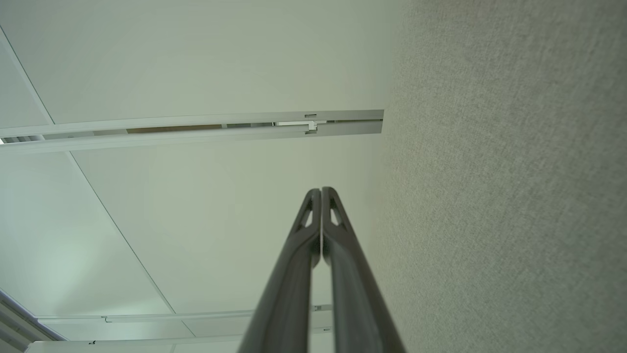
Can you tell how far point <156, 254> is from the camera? Somewhere near 95.0 cm.
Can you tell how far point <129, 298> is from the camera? Somewhere near 108.8 cm.
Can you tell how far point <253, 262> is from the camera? Somewhere near 101.9 cm.
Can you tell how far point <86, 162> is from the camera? Somewhere near 73.1 cm.
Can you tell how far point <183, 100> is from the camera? Somewhere near 67.8 cm.
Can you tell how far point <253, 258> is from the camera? Somewhere near 100.6 cm.
